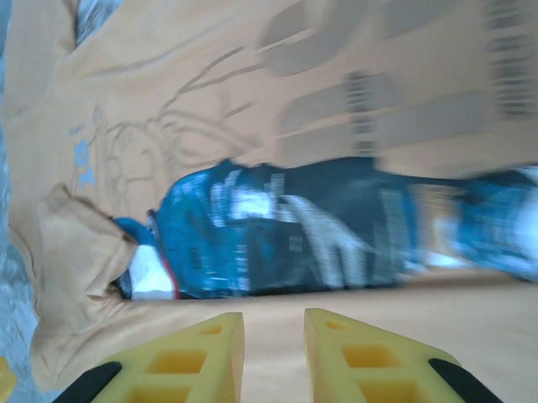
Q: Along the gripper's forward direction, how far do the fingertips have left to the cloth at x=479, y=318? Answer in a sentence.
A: The remaining forward travel before the fingers are even with the cloth at x=479, y=318 is 3 centimeters.
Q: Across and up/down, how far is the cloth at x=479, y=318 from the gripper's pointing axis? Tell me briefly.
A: It's 9 centimeters to the right and 3 centimeters down.
